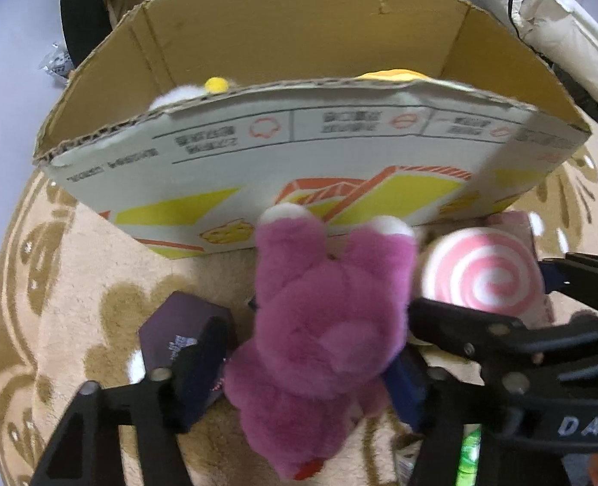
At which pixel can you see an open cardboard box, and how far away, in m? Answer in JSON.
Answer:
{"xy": [303, 153], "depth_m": 0.077}

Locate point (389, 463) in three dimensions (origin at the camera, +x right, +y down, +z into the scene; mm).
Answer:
(53, 127, 107)

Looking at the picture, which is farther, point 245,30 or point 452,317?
point 245,30

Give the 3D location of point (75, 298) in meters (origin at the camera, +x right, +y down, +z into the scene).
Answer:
(-0.164, 0.039, 0.139)

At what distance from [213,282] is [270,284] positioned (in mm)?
72

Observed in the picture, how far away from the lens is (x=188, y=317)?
0.449ft

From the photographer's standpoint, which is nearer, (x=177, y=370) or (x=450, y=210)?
(x=177, y=370)

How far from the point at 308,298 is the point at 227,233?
0.064 m

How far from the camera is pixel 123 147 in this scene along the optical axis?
0.056 meters

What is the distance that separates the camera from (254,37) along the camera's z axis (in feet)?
0.481

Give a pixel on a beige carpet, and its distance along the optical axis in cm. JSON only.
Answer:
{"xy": [88, 273], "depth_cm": 14.6}

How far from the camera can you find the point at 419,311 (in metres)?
0.096

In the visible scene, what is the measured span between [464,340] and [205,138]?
101 millimetres

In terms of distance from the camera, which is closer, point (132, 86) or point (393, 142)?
point (393, 142)

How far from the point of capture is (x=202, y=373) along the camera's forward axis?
0.081m

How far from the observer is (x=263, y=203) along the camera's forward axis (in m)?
0.104

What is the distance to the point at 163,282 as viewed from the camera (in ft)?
0.485

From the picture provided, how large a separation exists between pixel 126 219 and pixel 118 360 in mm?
99

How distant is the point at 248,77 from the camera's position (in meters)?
0.183
